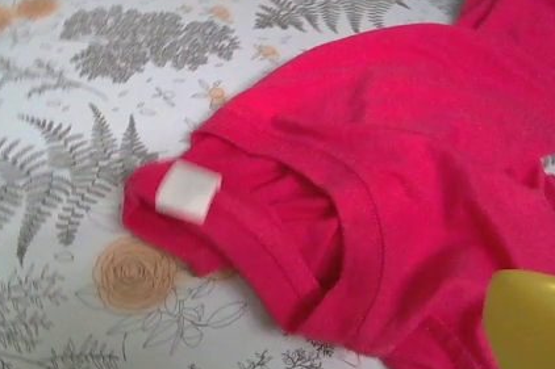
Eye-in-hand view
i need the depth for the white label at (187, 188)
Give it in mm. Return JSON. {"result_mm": 250}
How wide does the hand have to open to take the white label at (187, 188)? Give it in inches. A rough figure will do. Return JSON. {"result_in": 1}
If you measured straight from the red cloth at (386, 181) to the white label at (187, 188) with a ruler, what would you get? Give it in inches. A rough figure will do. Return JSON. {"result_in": 4}
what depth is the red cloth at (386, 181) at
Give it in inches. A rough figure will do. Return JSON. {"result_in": 10}
